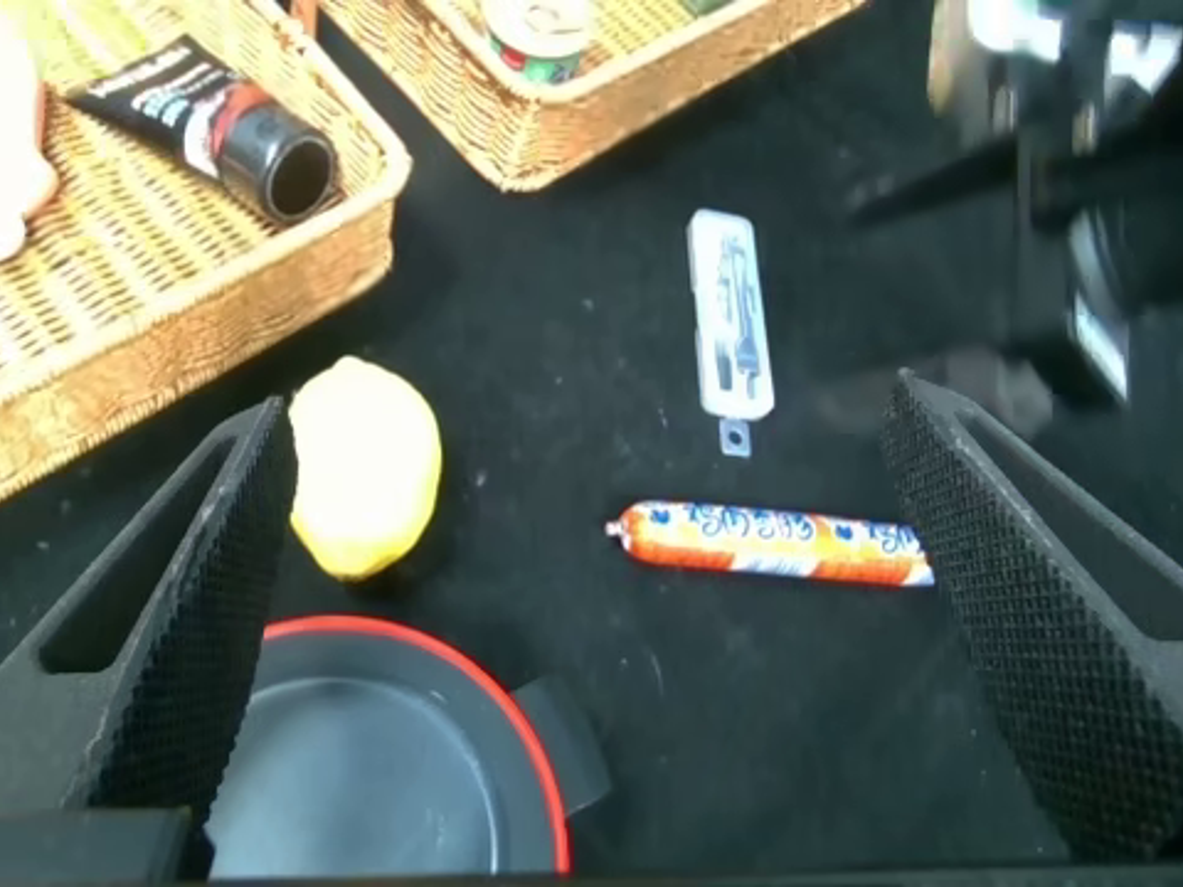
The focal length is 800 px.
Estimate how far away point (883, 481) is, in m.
0.416
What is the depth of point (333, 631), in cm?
27.3
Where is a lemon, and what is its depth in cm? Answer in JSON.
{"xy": [368, 439], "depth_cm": 30.2}
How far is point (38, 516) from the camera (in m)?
0.312
